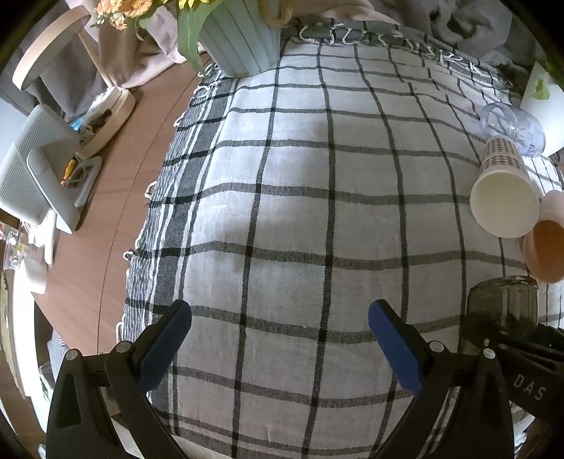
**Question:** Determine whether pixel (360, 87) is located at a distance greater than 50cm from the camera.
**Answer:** no

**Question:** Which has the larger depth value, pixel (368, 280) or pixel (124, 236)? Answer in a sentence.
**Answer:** Pixel (124, 236) is deeper.

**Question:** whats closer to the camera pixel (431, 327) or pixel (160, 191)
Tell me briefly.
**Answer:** Pixel (431, 327), I think.

